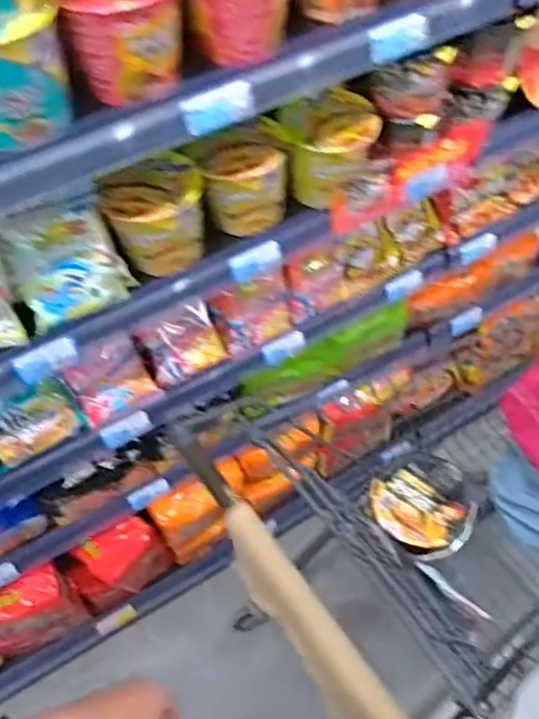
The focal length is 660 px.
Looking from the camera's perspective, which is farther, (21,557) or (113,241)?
(21,557)

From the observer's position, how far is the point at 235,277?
99.1 centimetres

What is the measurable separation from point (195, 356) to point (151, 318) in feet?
0.494

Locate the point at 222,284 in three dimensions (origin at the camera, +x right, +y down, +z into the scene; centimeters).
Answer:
(-7.0, -10.9, 101.1)

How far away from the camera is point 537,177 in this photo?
1348mm

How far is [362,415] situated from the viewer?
1.476 m

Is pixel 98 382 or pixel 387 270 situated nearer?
pixel 98 382

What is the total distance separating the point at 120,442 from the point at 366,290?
1.701 feet

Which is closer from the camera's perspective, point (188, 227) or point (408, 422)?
point (188, 227)

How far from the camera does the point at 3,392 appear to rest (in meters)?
0.879

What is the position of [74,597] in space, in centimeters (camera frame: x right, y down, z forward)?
(-40.2, 49.0, 131.8)

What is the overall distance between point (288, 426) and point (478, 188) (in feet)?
1.883

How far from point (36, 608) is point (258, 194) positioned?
838 mm

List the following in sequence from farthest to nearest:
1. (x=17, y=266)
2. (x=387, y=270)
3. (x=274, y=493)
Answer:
1. (x=274, y=493)
2. (x=387, y=270)
3. (x=17, y=266)

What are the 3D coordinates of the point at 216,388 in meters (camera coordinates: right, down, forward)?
(-0.093, 0.052, 1.164)

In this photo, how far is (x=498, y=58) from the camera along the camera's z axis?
102.8 centimetres

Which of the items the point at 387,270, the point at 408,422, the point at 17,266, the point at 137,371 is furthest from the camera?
the point at 408,422

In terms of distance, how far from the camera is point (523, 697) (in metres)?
1.478

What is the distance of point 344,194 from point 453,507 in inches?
21.09

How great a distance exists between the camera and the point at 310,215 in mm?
1034

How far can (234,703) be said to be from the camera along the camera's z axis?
4.961 ft

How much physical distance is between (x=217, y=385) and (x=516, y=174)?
2.335ft

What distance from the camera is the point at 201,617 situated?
1.550 meters
